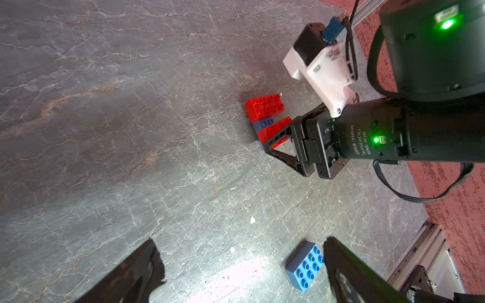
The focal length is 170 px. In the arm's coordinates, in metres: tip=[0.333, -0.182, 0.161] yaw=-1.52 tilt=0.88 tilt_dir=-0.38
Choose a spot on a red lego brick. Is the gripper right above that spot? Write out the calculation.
Red lego brick: at (261, 106)
Spot straight below the gripper: (189, 224)
Error right in the picture ≈ 0.092 m
Error up in the picture ≈ 0.164 m
Picture right, in the arm's axes = (cos(yaw), sin(yaw)) = (cos(-1.52), sin(-1.52)) = (0.051, -0.999)
Picture up, in the arm's axes = (-sin(yaw), cos(yaw)) = (0.999, 0.051)
Move = error right * picture right + error up * picture up = 0.092 * (0.051, -0.999) + 0.164 * (0.999, 0.051) = (0.169, -0.084) m
Goal = tip + move = (0.333, -0.182) + (0.169, -0.084) = (0.502, -0.266) m
Distance to move = sqrt(0.169^2 + (-0.084)^2) = 0.189 m
Lined up (within 0.02 m)? 0.189 >= 0.02, so no
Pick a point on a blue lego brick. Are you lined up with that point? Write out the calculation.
Blue lego brick: at (307, 263)
Spot straight below the gripper: (189, 224)
Error right in the picture ≈ 0.178 m
Error up in the picture ≈ -0.059 m
Picture right, in the arm's axes = (cos(yaw), sin(yaw)) = (cos(-1.52), sin(-1.52)) = (0.051, -0.999)
Picture up, in the arm's axes = (-sin(yaw), cos(yaw)) = (0.999, 0.051)
Move = error right * picture right + error up * picture up = 0.178 * (0.051, -0.999) + (-0.059) * (0.999, 0.051) = (-0.050, -0.181) m
Goal = tip + move = (0.333, -0.182) + (-0.050, -0.181) = (0.283, -0.363) m
Distance to move = sqrt((-0.050)^2 + (-0.181)^2) = 0.188 m
Lined up (within 0.02 m)? 0.188 >= 0.02, so no
